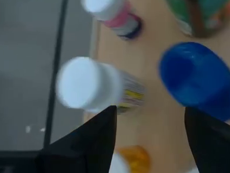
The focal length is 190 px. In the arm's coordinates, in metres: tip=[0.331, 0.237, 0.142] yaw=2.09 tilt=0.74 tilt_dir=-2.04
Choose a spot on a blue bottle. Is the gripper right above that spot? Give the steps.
Blue bottle: pixel (200, 88)
Where the gripper would land: (193, 123)
Error right in the image ≈ 0.025 m
Error up in the image ≈ 0.017 m
Image right, in the arm's axes = (cos(yaw), sin(yaw)) = (cos(2.09), sin(2.09)) = (-0.496, 0.868)
Image up, in the arm's axes = (-sin(yaw), cos(yaw)) = (-0.868, -0.496)
Move = error right * image right + error up * image up = 0.025 * (-0.496, 0.868) + 0.017 * (-0.868, -0.496) = (-0.027, 0.013) m
Target = tip + move = (0.331, 0.237) + (-0.027, 0.013) = (0.304, 0.250) m
Length of the move = sqrt((-0.027)^2 + 0.013^2) = 0.030 m
Lined up (within 0.02 m)? 0.030 >= 0.02, so no
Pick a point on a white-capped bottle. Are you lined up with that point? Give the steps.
White-capped bottle: pixel (89, 85)
Where the gripper would land: (193, 123)
Error right in the image ≈ -0.060 m
Error up in the image ≈ 0.028 m
Image right, in the arm's axes = (cos(yaw), sin(yaw)) = (cos(2.09), sin(2.09)) = (-0.496, 0.868)
Image up, in the arm's axes = (-sin(yaw), cos(yaw)) = (-0.868, -0.496)
Move = error right * image right + error up * image up = -0.060 * (-0.496, 0.868) + 0.028 * (-0.868, -0.496) = (0.005, -0.066) m
Target = tip + move = (0.331, 0.237) + (0.005, -0.066) = (0.336, 0.171) m
Length of the move = sqrt(0.005^2 + (-0.066)^2) = 0.066 m
Lined up (within 0.02 m)? 0.066 >= 0.02, so no
